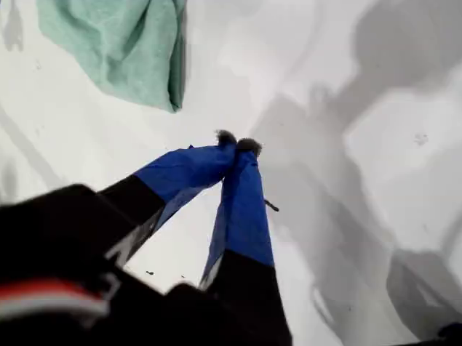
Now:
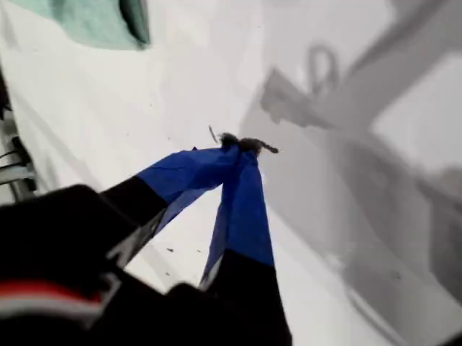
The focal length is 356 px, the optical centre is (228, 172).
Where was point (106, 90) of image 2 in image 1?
[122, 129]
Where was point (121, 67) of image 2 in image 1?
[146, 118]
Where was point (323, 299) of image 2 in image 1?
[295, 327]
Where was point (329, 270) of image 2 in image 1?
[305, 305]
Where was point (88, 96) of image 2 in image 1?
[96, 127]
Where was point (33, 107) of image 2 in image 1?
[8, 114]
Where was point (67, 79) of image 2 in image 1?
[73, 106]
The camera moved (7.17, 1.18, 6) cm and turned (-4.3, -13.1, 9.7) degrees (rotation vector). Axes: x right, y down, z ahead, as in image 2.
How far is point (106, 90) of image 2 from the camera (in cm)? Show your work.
Match in image 1: (122, 129)
Lens distortion: small
With the camera's turn undone = (122, 129) rotated by (4.3, 13.1, -9.7) degrees = (198, 115)
Disparity in x = 198 − 106 = 92 px
Pixels from centre = 198 − 228 = -30 px
Depth = (focal length × move right − pixels from centre × move ahead) / disparity = (356 × 7.17 − (-30) × 6) / 92 = (2552.52 − (-180)) / 92 = 2732.52 / 92 = 29.7 cm
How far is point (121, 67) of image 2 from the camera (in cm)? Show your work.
Match in image 1: (146, 118)
Lens distortion: small
With the camera's turn undone = (146, 118) rotated by (4.3, 13.1, -9.7) degrees = (218, 100)
Disparity in x = 218 − 121 = 97 px
Pixels from centre = 218 − 228 = -10 px
Depth = (focal length × move right − pixels from centre × move ahead) / disparity = (356 × 7.17 − (-10) × 6) / 97 = (2552.52 − (-60)) / 97 = 2612.52 / 97 = 26.9 cm
